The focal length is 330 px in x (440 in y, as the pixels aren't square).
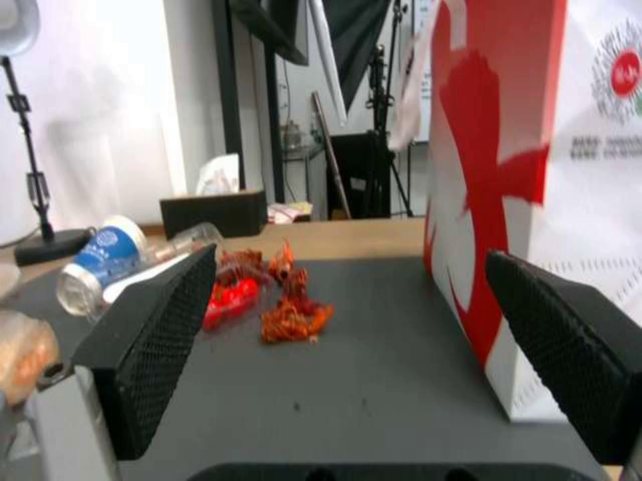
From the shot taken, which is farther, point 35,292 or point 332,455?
point 35,292

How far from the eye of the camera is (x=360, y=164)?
2700 millimetres

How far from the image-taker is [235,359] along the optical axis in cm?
35.5

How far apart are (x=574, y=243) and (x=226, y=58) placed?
84.5 centimetres

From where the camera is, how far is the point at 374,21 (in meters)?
1.27

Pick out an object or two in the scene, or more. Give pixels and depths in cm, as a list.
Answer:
- blue-and-white paper cup (107, 257): 48.3 cm

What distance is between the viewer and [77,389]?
0.07 meters

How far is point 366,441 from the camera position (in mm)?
253

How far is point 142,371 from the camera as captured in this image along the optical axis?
80 millimetres

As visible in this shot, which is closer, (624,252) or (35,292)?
(624,252)

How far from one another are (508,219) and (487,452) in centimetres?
13.3

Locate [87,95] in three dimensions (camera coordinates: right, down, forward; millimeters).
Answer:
(-610, -284, 823)

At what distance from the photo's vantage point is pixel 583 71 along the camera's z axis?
7.55 inches

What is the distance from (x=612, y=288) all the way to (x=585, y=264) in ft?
0.08

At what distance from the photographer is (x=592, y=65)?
191 millimetres

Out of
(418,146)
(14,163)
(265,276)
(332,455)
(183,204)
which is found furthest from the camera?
(418,146)

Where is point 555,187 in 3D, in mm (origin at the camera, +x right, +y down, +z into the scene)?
(156, -27, 212)

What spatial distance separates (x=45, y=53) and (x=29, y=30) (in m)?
0.31
